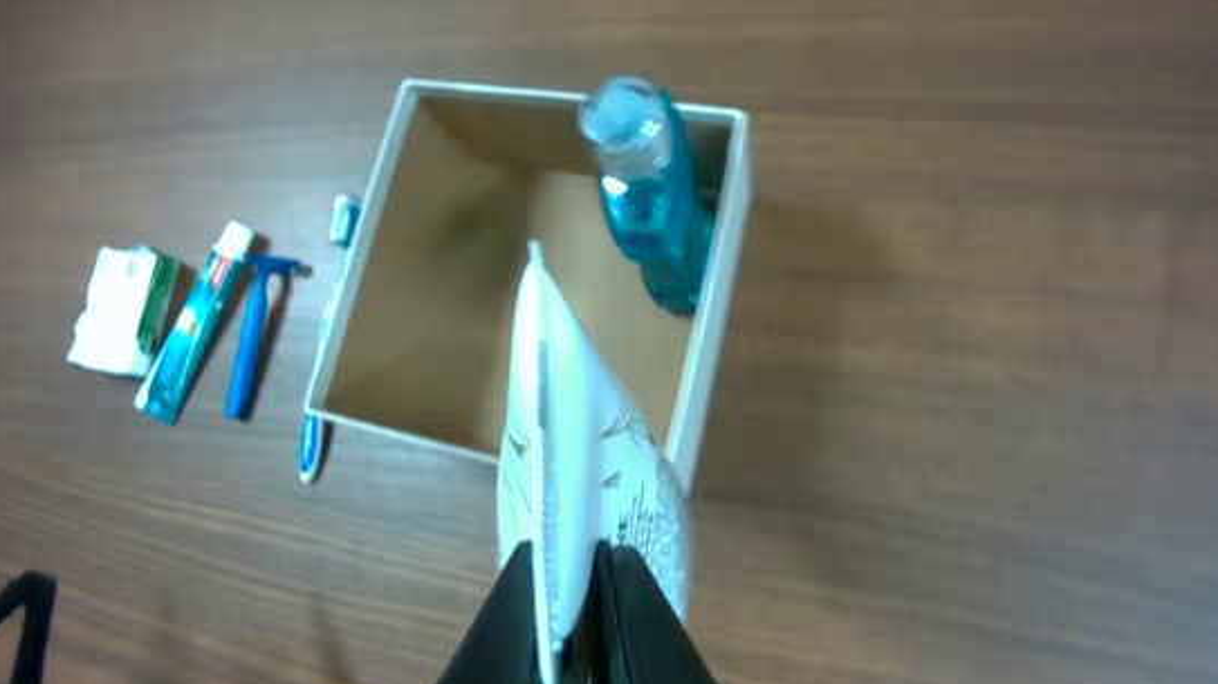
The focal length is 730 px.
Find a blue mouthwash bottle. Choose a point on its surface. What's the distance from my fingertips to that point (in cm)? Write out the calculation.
Where the fingertips would meet: pixel (590, 574), depth ≈ 9.5 cm
Blue mouthwash bottle: pixel (660, 223), depth ≈ 30.6 cm
Forward = object depth - fingertip depth = 30.6 - 9.5 = 21.1 cm
Right of the fingertips ≈ 2.9 cm
Down from the fingertips ≈ -7.0 cm
Straight-line distance = √(forward² + right² + down²) = √(21.1² + 2.9² + (-7.0)²) = 22.4 cm
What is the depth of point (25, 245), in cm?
57.0
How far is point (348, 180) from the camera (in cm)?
51.2
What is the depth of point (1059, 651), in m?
0.349
